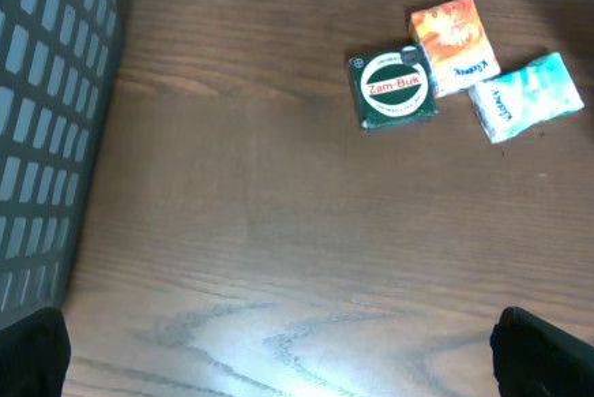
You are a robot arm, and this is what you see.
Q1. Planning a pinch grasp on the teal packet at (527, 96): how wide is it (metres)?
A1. 0.044 metres wide.

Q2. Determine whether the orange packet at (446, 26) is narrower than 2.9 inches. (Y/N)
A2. Y.

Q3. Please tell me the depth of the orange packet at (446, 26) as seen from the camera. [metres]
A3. Maybe 0.372 metres.

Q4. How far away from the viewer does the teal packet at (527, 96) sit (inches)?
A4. 13.9 inches, roughly.

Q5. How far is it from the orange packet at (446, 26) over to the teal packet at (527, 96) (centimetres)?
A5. Straight line: 8.7 centimetres.

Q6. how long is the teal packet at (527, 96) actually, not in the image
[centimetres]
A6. I'd guess 7.6 centimetres.

